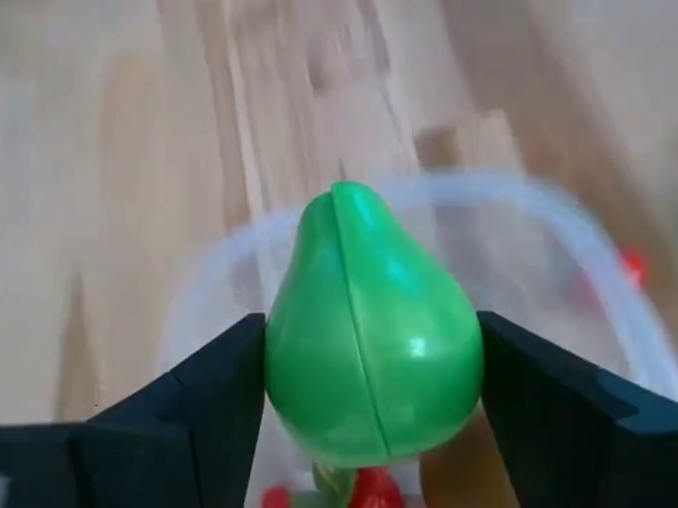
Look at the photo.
The depth at the green toy pear located at (375, 339) is 84mm.
From the lens, point (352, 174) is about 224mm away.
In this image, the depth of point (288, 326) is roughly 91mm.
Measured in 3D, the distance from the green toy pear located at (375, 339) to point (269, 463) is 142mm.
Point (209, 442) is at a depth of 66mm.
Between point (370, 202) and point (586, 247), the one that comes first in depth is point (370, 202).
The real-world distance between point (288, 326) and point (352, 174) is approximately 144mm.
